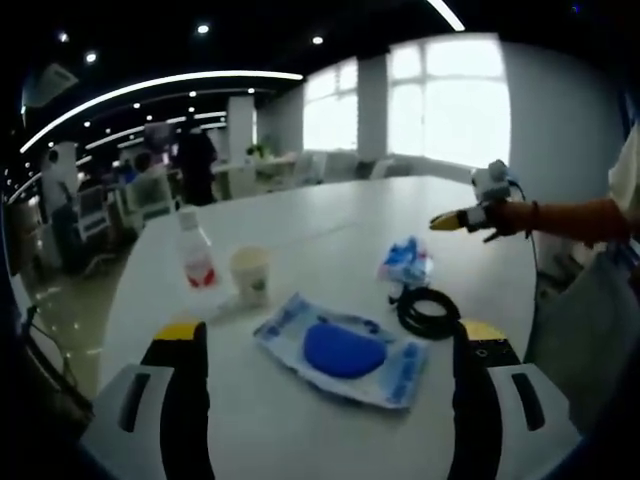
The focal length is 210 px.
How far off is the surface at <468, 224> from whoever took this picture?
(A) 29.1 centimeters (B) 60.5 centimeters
A

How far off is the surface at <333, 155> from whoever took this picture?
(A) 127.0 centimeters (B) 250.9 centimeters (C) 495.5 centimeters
B

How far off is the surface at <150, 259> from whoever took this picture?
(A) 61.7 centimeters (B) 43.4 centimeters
B

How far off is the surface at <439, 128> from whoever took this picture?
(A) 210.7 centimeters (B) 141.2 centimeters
A

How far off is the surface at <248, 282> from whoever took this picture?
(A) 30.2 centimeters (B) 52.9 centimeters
A

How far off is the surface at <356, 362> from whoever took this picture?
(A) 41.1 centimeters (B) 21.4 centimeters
B

